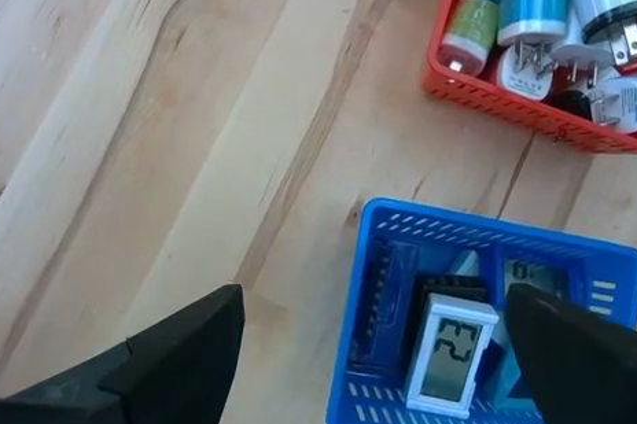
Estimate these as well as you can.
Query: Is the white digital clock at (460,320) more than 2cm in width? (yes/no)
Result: yes
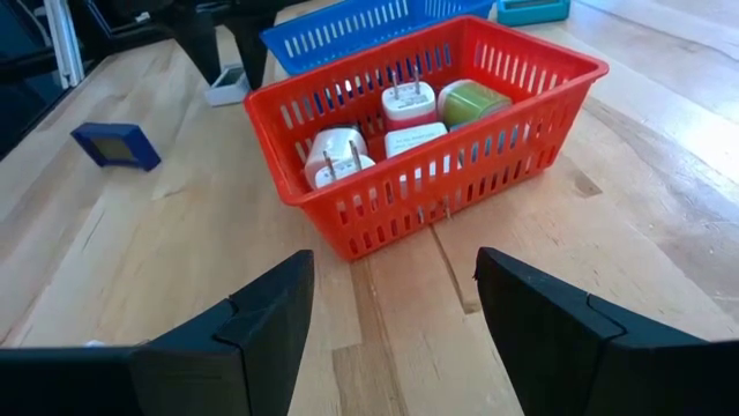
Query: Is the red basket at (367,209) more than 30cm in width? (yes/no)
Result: no
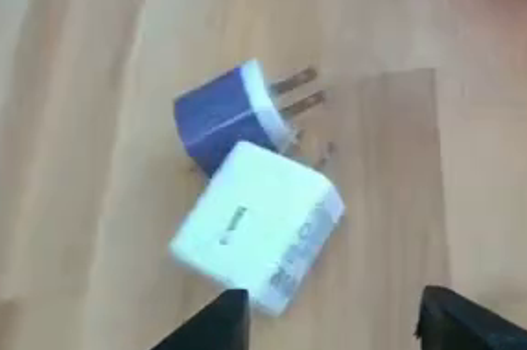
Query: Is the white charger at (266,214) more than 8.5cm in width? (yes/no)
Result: no
